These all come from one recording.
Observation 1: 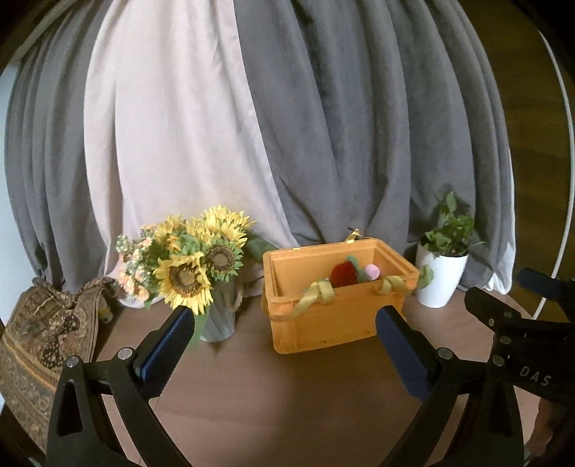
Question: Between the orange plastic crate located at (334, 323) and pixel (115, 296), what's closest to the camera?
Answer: the orange plastic crate located at (334, 323)

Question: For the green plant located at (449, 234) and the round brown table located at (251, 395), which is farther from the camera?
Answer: the green plant

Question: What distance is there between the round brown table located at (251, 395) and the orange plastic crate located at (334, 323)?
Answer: 19.9 centimetres

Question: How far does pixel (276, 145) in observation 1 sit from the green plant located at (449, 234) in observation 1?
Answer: 44.8 centimetres

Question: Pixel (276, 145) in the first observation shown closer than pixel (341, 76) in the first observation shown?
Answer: no

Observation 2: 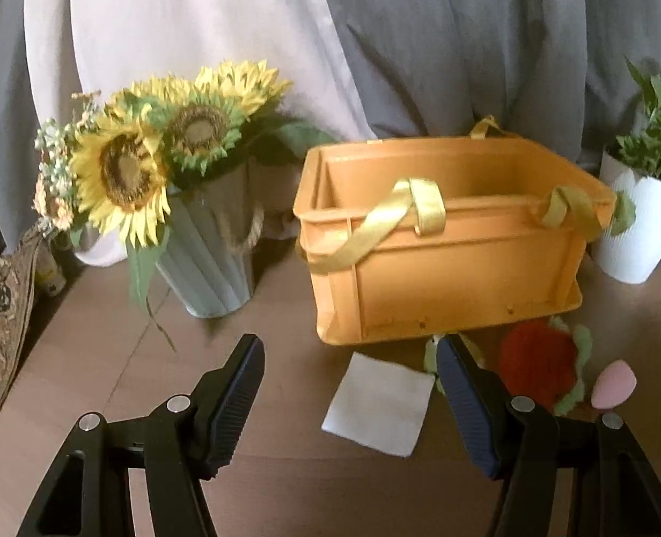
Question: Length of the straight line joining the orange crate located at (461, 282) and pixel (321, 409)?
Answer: 16.2 centimetres

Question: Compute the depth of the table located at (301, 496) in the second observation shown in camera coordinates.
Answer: 19.6 centimetres

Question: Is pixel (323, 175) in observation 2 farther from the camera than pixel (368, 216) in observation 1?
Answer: no

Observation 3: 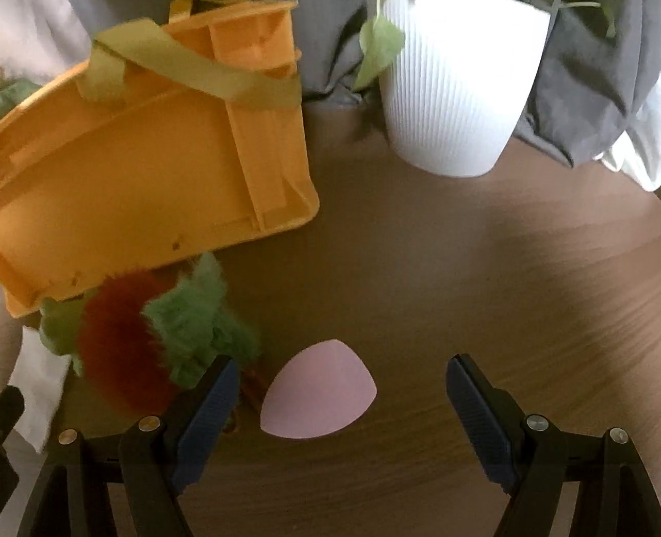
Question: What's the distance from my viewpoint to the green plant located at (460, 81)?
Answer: 16.8 centimetres

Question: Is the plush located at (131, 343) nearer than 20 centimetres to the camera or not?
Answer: yes

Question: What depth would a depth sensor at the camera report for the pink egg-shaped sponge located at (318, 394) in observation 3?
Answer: 11.4 centimetres

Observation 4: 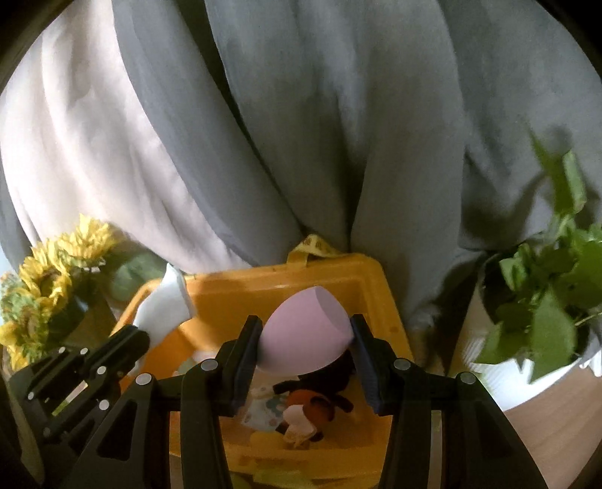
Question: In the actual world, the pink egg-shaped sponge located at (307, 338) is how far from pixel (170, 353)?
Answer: 26.3 centimetres

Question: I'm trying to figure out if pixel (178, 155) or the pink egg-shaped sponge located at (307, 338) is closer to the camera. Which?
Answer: the pink egg-shaped sponge located at (307, 338)

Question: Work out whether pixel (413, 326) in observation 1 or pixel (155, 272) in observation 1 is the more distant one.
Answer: pixel (413, 326) in observation 1

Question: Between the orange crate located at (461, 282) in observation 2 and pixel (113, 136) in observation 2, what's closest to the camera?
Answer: pixel (113, 136) in observation 2

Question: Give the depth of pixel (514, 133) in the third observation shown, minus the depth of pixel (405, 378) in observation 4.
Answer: 22.1 centimetres

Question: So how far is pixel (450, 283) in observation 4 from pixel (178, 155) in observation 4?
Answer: 36.1 centimetres

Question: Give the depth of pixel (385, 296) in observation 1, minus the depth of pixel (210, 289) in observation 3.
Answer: 24.0 centimetres

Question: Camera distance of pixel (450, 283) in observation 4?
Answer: 27.5 centimetres

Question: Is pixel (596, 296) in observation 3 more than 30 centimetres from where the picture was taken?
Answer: no

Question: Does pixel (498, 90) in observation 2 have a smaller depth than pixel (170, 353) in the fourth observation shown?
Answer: no

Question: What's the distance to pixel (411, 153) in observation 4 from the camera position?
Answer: 13.4 centimetres

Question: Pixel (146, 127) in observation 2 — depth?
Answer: 17.7 centimetres

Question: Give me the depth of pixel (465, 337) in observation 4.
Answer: 16.2 centimetres

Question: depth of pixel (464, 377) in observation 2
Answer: 8.6 centimetres

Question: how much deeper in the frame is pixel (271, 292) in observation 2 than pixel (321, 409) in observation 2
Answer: 13.4 centimetres

